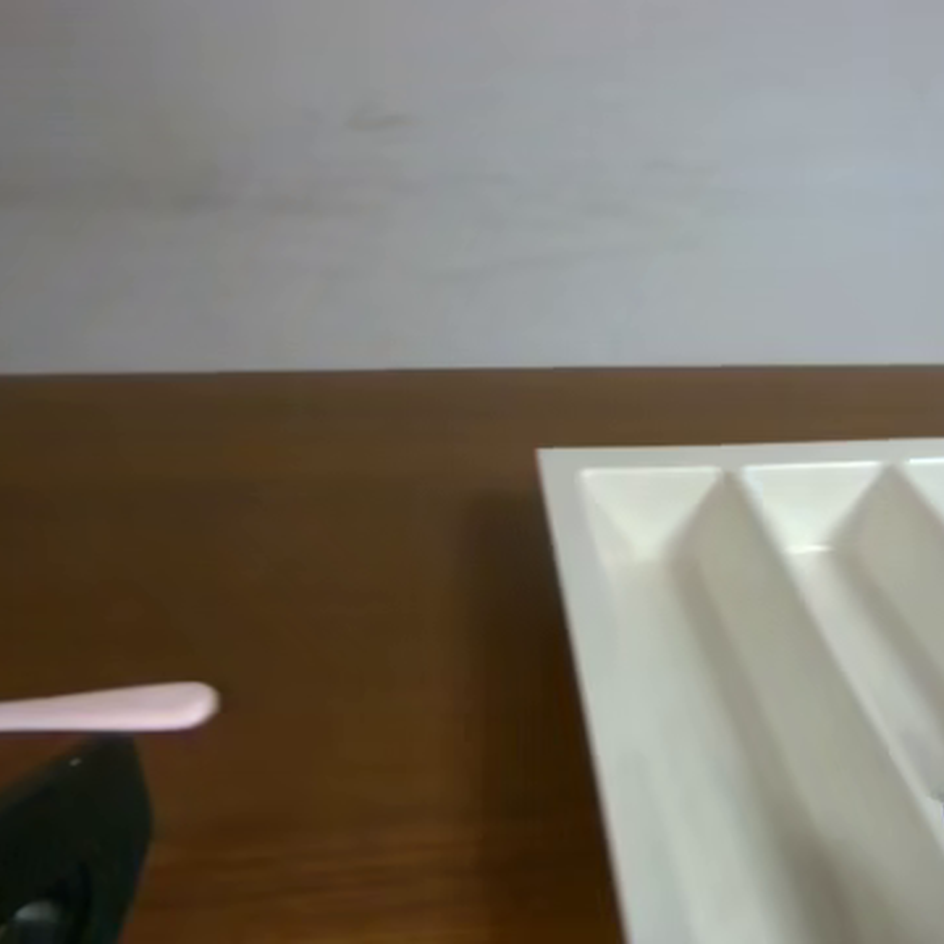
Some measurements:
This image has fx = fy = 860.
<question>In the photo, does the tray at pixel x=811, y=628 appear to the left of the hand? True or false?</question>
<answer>False.</answer>
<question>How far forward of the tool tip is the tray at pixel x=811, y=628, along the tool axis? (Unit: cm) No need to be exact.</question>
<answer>19</answer>
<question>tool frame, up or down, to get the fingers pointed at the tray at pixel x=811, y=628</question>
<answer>down</answer>
